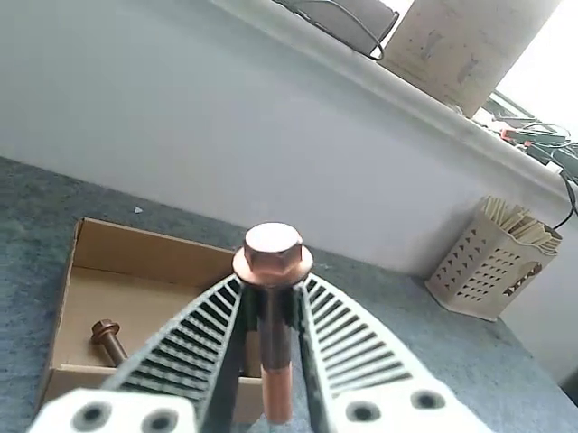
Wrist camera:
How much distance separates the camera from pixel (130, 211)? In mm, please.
475 mm
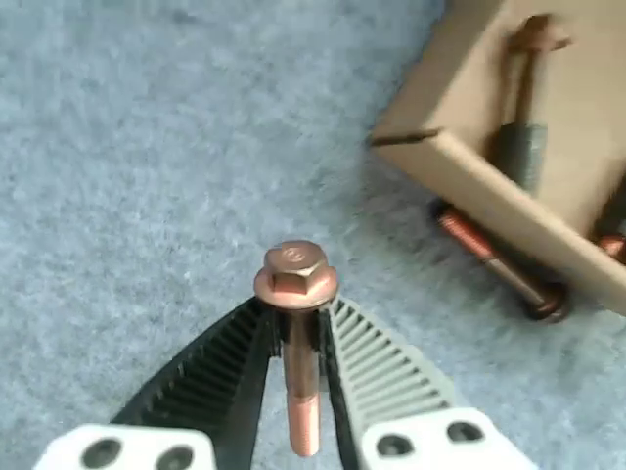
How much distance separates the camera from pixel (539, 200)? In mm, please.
194 mm
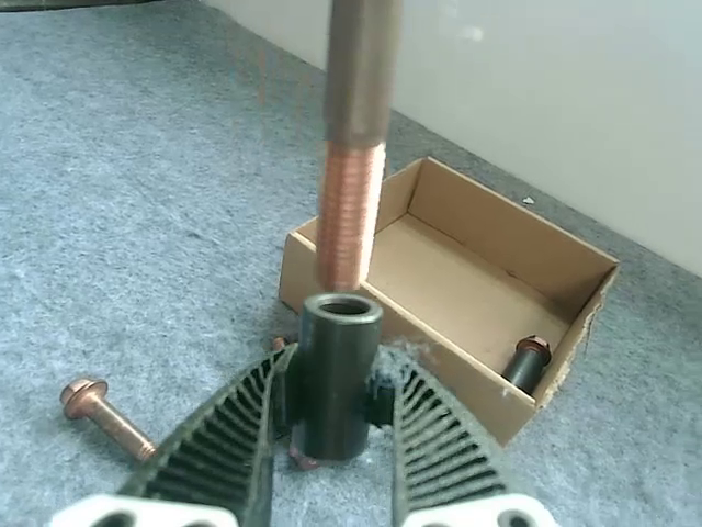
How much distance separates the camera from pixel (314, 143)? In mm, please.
471 mm
